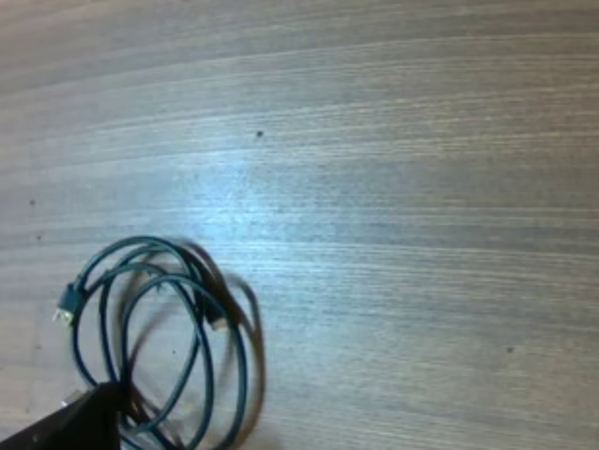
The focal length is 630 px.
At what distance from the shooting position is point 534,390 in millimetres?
340

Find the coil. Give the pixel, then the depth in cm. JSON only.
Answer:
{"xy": [171, 346], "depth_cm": 47.6}

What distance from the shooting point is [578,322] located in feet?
1.081

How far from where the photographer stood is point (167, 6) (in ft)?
1.665

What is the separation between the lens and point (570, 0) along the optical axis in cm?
34.3

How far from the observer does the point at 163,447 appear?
471 mm

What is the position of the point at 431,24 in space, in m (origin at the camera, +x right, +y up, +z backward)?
(0.084, 0.128, -0.388)

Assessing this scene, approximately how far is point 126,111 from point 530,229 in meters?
0.331

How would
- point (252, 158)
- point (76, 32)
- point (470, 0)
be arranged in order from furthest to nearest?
point (76, 32), point (252, 158), point (470, 0)

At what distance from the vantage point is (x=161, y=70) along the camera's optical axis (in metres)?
0.504

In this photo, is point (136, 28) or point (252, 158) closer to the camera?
point (252, 158)

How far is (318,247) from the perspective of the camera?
41.9 centimetres

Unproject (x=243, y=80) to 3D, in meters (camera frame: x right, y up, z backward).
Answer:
(-0.039, 0.105, -0.463)

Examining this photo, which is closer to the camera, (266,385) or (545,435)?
(545,435)

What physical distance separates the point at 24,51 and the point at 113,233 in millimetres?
204

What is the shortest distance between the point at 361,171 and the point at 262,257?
3.64 inches

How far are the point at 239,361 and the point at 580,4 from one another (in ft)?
1.040

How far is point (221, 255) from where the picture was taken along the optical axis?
459 mm
